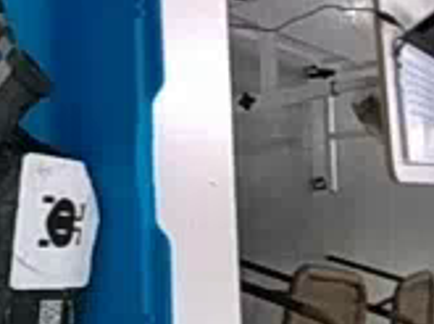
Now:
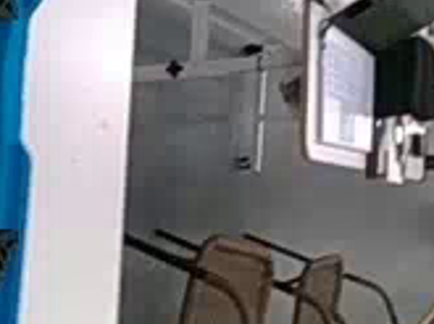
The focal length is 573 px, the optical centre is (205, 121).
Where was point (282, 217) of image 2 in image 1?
[363, 234]
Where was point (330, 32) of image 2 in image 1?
[404, 50]
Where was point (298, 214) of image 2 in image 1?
[378, 229]
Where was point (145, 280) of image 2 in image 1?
hidden
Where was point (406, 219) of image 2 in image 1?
out of view
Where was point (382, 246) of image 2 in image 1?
out of view
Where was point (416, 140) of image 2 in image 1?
out of view
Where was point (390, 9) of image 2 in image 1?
out of view
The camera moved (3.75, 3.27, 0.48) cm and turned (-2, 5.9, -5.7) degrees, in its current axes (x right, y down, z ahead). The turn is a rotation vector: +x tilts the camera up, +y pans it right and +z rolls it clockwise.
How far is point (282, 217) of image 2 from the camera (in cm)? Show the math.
In image 1: (363, 234)
Lens distortion: small
Corrected for the turn = (363, 234) rotated by (2, -5.9, 5.7) degrees = (290, 223)
Shift in x = 290 − 282 = 8 px, too small to triangulate
Depth by eye ≈ 278.6 cm
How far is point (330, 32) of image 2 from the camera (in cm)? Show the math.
In image 1: (404, 50)
Lens distortion: small
Corrected for the turn = (404, 50) rotated by (2, -5.9, 5.7) degrees = (348, 49)
Shift in x = 348 − 330 = 18 px
Pixels from centre = 348 − 205 = 143 px
Depth = (focal length × move right − pixels from centre × move ahead) / shift = (573 × 3.75 − 143 × 0.48) / 18 = (2148.75 − 68.64) / 18 = 2080.11 / 18 = 115.6 cm
